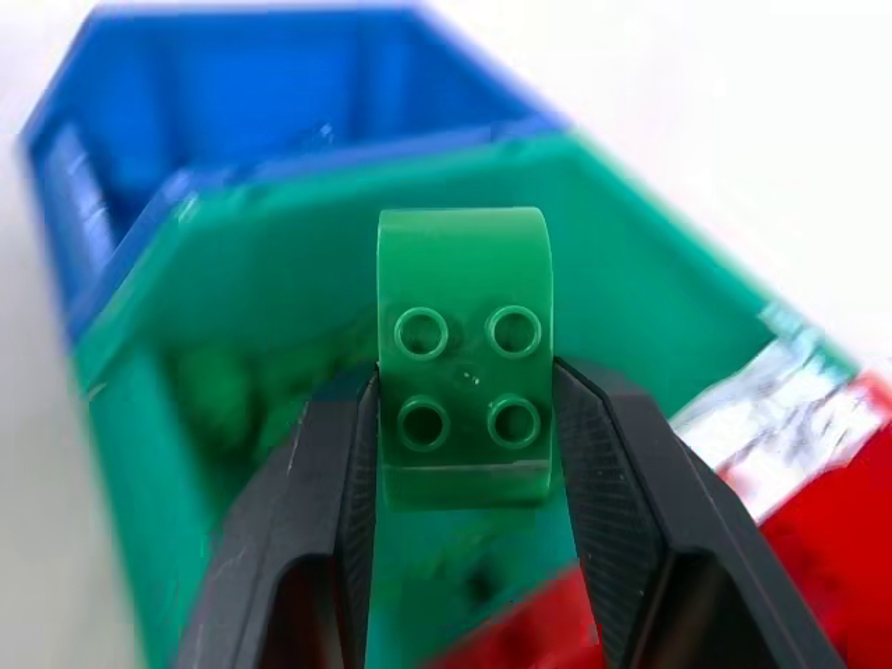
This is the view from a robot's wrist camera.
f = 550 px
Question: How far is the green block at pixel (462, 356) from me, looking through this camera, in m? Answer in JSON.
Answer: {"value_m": 0.094}

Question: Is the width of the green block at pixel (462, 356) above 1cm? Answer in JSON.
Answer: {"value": true}

